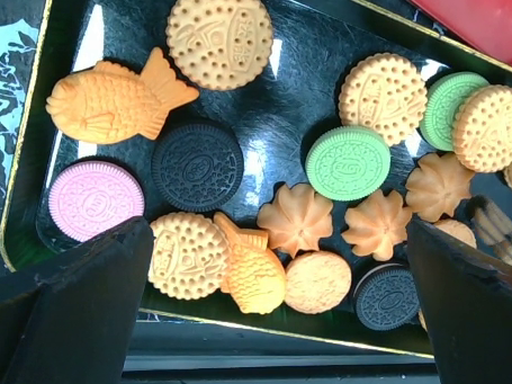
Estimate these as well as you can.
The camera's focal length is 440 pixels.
Question: Starting from the middle of the photo, should the arm slide left or right to touch the black tray at (x=33, y=134)?
Answer: left

Question: To keep a napkin apart from the black tray at (x=33, y=134), which side of the photo, right or left, should it be placed on?
Answer: right

